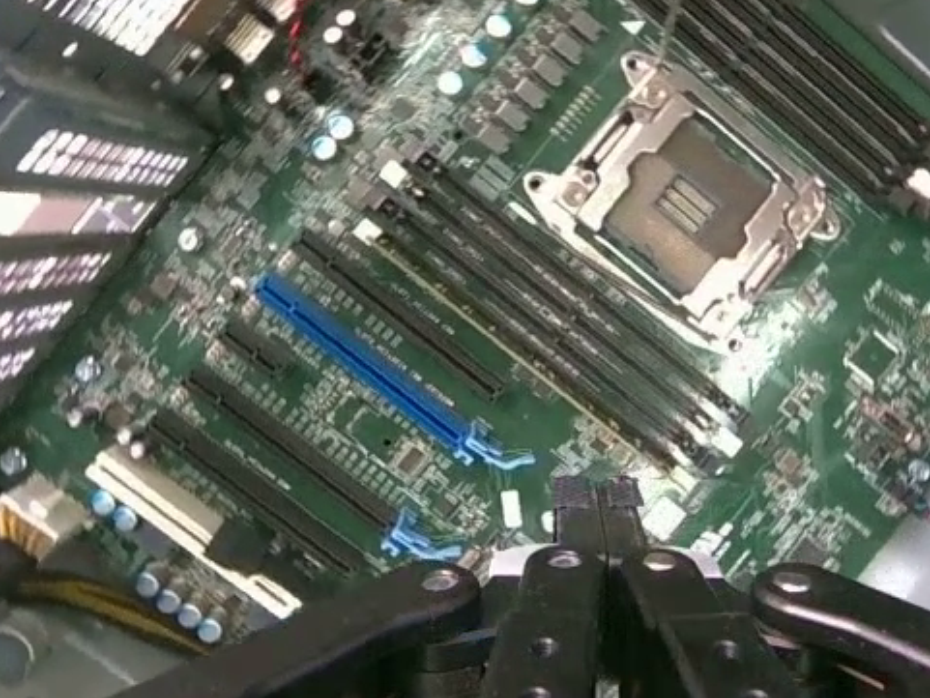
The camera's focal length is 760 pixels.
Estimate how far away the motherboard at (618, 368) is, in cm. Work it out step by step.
Actual size ~ 29.4 cm
Opposite edges: (222, 104), (882, 544)
Size in pixels = sqrt((882 - 222)**2 + (544 - 104)**2) = 793 px
Distance = focal length * actual size / size in pixels = 760 * 29.4 / 793 = 28.2 cm
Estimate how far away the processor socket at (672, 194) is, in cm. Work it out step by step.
Actual size ~ 8.3 cm
Opposite edges: (597, 132), (773, 278)
Size in pixels = sqrt((773 - 597)**2 + (278 - 132)**2) = 229 px
Distance = focal length * actual size / size in pixels = 760 * 8.3 / 229 = 27.5 cm
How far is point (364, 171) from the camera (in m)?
0.271
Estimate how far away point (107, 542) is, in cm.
27.0
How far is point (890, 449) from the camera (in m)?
0.289
